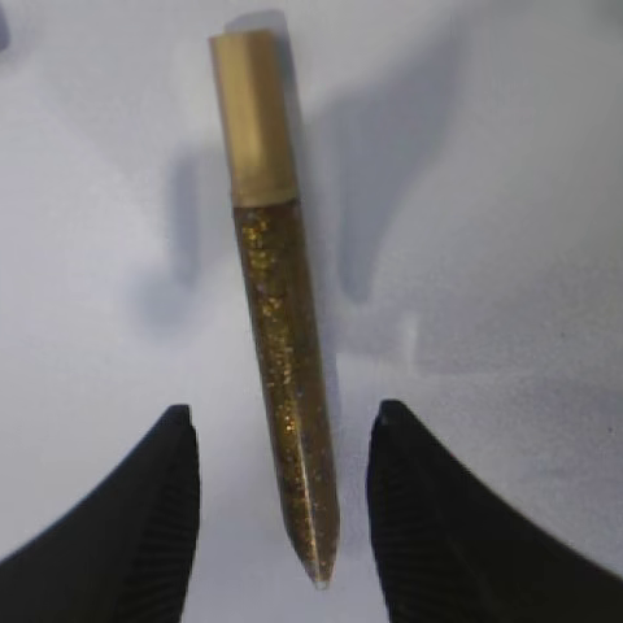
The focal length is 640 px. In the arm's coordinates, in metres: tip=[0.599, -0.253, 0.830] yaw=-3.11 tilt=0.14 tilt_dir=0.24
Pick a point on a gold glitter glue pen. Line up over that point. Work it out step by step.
Gold glitter glue pen: at (273, 325)
Where the gripper would land: (292, 359)
Error right in the picture ≈ -0.004 m
Error up in the picture ≈ 0.008 m
Picture right, in the arm's axes = (cos(yaw), sin(yaw)) = (cos(-3.11), sin(-3.11)) = (-1.000, -0.032)
Picture up, in the arm's axes = (-sin(yaw), cos(yaw)) = (0.032, -1.000)
Move = error right * picture right + error up * picture up = -0.004 * (-1.000, -0.032) + 0.008 * (0.032, -1.000) = (0.004, -0.008) m
New position = tip + move = (0.599, -0.253) + (0.004, -0.008) = (0.603, -0.261) m
Length of the move = sqrt(0.004^2 + (-0.008)^2) = 0.009 m
Already lined up (within 0.02 m)? 0.009 < 0.02, so yes
